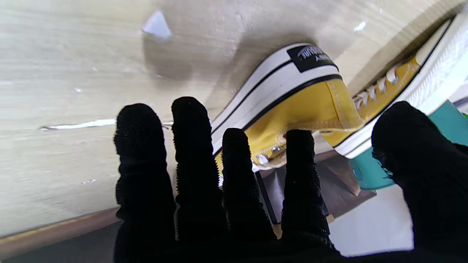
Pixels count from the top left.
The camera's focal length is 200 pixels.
**Question:** What's the grasp width for the torn white scrap at (155, 27)? Report lengths in cm.
**Answer:** 1.1 centimetres

**Question:** So how far away from us is the teal basket at (450, 121) in this picture? Report lengths in cm.
**Answer:** 38.5 centimetres

**Question:** Next, the distance between the teal basket at (450, 121) and the sole at (282, 76). Report lengths in cm.
**Answer:** 46.0 centimetres

